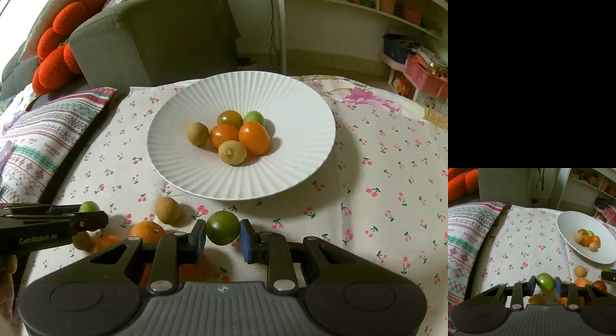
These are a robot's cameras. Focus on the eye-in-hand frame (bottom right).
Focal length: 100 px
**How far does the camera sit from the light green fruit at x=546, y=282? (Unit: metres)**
Roughly 0.140 m.

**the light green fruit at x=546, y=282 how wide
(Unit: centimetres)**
Roughly 3.4 cm.

